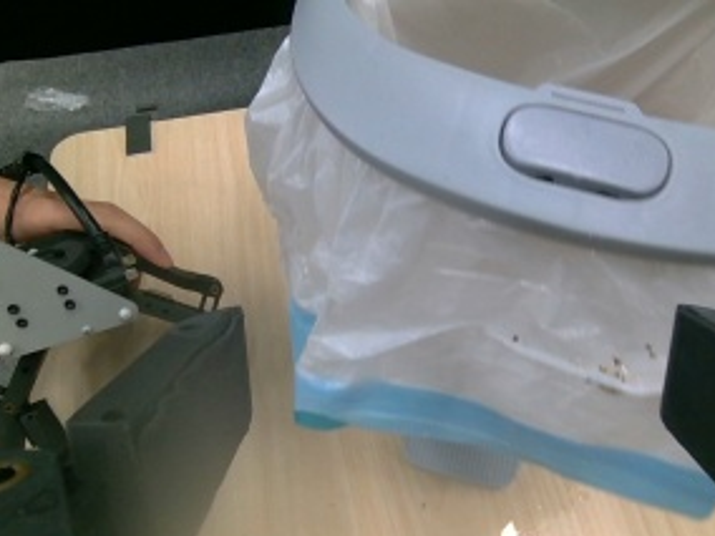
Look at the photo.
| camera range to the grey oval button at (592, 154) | 13 cm |
